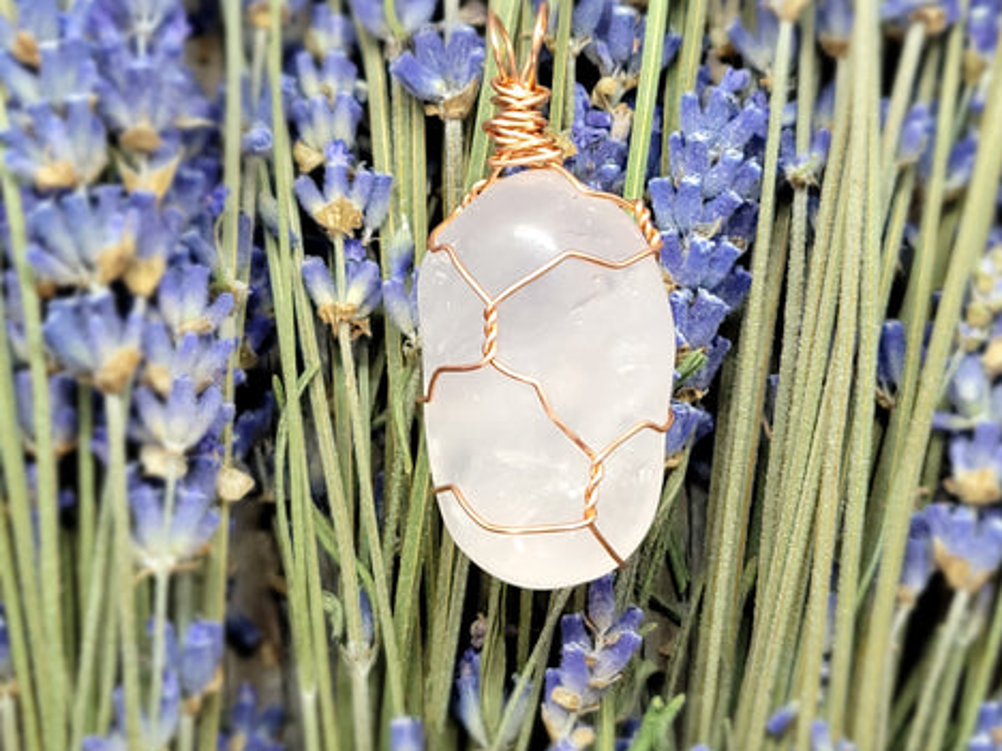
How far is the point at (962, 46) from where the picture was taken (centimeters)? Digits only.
18.7

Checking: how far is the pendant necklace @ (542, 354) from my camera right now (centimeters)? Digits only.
16.7

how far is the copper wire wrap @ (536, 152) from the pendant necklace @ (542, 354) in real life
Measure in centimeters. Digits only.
1.7

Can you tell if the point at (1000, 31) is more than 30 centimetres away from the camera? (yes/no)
no

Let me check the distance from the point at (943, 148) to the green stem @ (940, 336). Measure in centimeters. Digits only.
1.8

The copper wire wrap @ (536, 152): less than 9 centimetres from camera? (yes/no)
no

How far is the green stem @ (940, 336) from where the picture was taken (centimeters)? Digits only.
18.3

